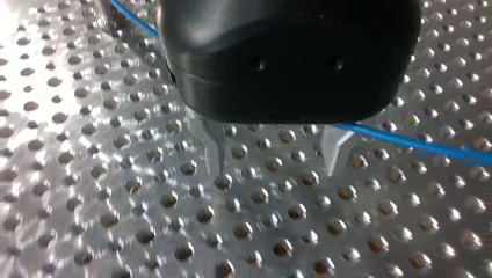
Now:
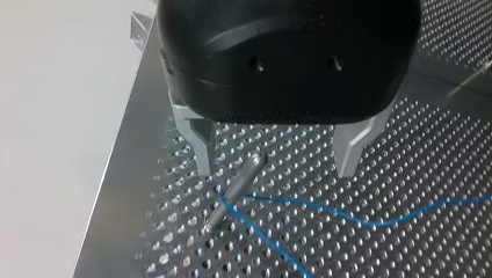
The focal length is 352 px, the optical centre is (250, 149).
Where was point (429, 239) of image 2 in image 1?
out of view
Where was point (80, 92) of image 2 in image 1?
out of view
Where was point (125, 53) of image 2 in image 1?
out of view
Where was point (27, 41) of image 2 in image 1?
out of view
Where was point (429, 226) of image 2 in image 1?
out of view
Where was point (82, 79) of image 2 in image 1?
out of view
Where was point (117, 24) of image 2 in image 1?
out of view
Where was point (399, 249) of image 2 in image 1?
[452, 119]
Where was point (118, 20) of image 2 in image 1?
out of view
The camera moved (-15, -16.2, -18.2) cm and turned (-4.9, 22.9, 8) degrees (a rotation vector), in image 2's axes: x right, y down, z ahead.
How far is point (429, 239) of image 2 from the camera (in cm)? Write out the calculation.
Same point in image 1: out of view, so can't triangulate
Depth ≈ 43.5 cm
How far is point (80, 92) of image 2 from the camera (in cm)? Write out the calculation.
Same point in image 1: out of view, so can't triangulate
Depth ≈ 39.0 cm
